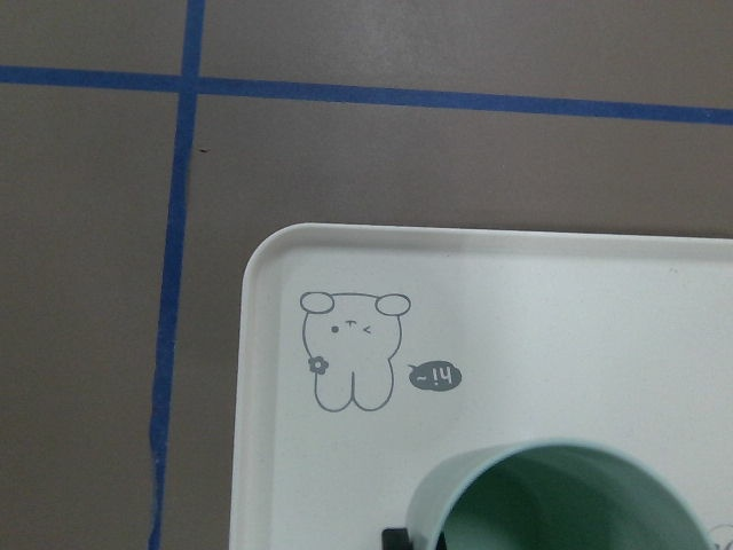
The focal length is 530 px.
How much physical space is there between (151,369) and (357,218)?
13.8cm

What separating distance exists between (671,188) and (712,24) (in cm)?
11.1

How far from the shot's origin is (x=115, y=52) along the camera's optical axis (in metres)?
0.298

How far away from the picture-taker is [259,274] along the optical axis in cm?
28.5

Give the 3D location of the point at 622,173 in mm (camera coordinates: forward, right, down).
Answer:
(311, 151, -59)

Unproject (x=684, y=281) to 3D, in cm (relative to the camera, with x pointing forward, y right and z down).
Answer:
(30.5, 18.3, 0.5)

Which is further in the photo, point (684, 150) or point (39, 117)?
point (684, 150)

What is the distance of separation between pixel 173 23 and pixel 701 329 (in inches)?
13.77

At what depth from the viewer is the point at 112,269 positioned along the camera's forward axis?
11.21 inches

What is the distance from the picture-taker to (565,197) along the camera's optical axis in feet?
1.007

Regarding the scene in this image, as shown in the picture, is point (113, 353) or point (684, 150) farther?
point (684, 150)

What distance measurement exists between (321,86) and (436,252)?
0.117 m

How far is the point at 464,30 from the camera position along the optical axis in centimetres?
31.4

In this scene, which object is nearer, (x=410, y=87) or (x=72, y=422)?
(x=72, y=422)

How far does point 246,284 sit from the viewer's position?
0.278 m

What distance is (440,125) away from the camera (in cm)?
30.7

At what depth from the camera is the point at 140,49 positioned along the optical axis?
0.299 meters

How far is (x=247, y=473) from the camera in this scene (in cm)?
27.4

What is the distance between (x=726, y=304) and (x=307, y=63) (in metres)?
0.280

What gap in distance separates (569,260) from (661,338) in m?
0.068

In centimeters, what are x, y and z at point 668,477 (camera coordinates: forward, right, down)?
(29.1, 16.7, 11.3)
